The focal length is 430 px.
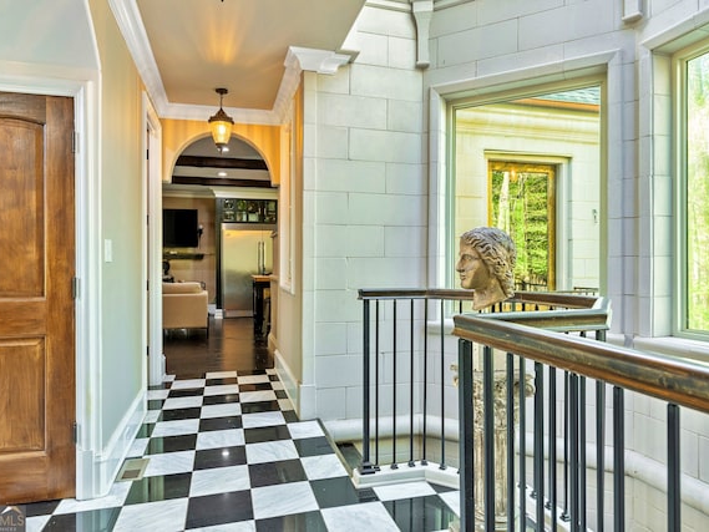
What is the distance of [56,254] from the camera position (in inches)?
80.6

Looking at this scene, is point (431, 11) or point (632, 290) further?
point (431, 11)

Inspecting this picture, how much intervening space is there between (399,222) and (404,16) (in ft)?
5.04

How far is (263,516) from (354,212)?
2.01 m

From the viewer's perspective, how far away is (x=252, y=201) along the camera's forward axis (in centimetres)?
945

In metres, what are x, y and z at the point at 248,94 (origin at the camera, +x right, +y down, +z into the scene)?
(-0.94, -1.52, 3.79)

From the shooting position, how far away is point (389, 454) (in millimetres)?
3227

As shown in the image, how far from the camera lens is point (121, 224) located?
258 centimetres

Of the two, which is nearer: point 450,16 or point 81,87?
point 81,87

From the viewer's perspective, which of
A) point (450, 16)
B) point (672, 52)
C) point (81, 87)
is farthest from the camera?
point (450, 16)

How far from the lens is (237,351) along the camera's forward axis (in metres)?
5.45

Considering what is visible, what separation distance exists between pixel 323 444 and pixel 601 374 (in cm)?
225

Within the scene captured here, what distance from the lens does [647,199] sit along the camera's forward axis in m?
2.59

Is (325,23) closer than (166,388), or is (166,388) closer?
(325,23)

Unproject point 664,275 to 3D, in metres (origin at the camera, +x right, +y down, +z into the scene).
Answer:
(1.83, 0.06, 2.59)

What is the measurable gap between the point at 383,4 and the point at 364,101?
2.34 feet

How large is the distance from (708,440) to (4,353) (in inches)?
140

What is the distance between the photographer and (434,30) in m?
3.24

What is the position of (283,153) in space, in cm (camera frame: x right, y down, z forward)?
(-70, -109, 420)

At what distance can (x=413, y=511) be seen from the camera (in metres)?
2.08

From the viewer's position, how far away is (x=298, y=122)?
328cm

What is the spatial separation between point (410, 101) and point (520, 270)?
1.53 meters

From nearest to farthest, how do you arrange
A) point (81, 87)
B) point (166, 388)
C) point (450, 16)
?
1. point (81, 87)
2. point (450, 16)
3. point (166, 388)
